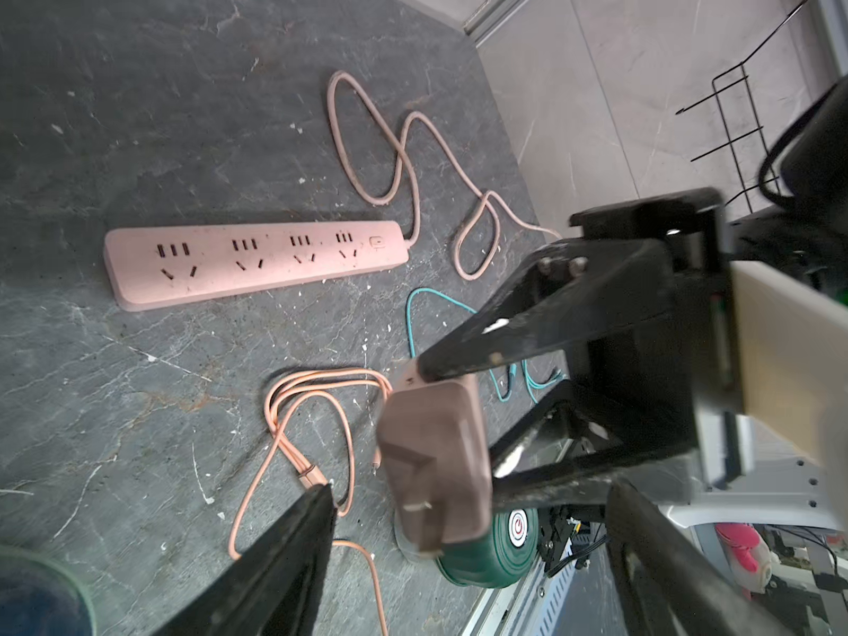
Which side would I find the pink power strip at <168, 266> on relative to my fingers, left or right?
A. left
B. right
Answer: A
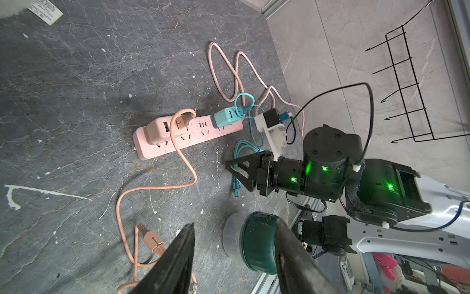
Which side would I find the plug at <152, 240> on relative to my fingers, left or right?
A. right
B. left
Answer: B
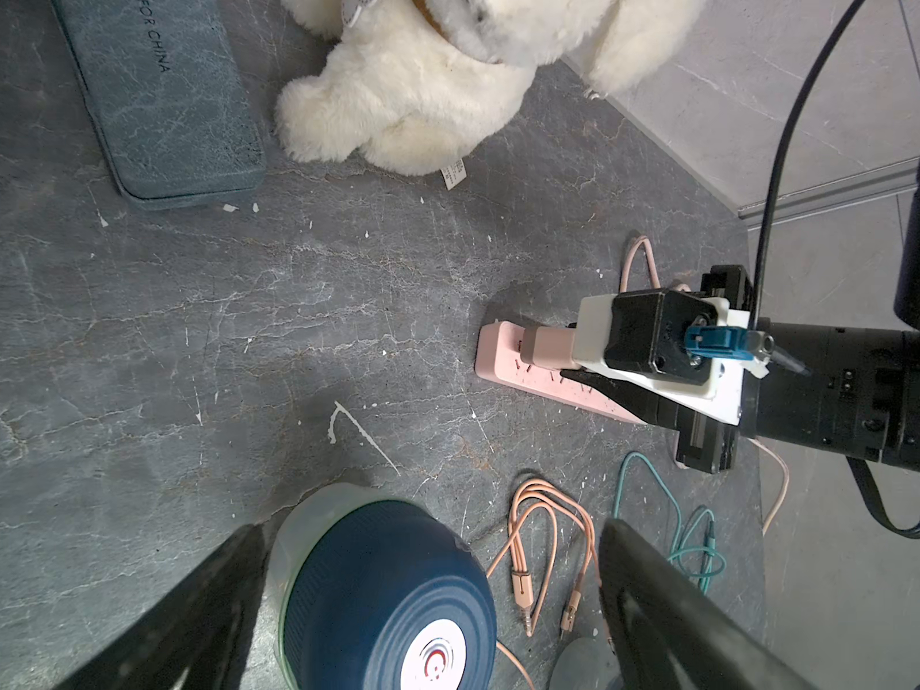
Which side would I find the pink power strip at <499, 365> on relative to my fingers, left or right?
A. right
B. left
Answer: A
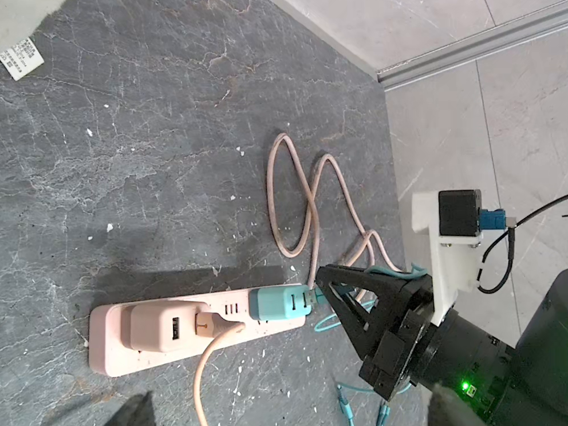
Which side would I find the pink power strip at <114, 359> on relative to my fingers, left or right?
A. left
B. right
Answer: A
